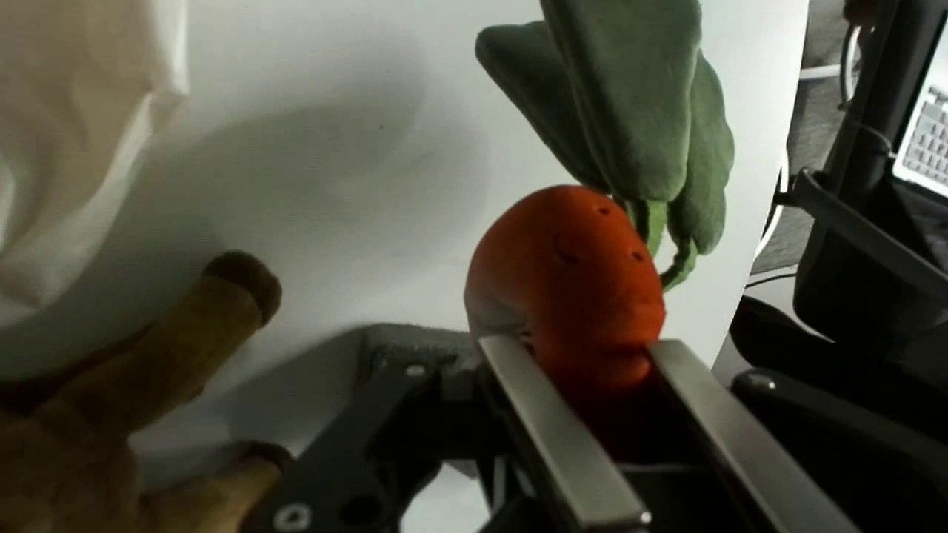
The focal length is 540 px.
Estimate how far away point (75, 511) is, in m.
0.15
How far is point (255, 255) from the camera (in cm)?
22.7
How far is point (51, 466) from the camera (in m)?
0.15
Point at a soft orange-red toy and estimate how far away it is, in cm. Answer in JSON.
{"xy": [564, 282], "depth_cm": 12.3}
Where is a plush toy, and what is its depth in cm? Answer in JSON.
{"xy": [74, 411], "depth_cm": 16.6}
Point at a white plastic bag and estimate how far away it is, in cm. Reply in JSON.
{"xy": [93, 65], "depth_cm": 19.4}
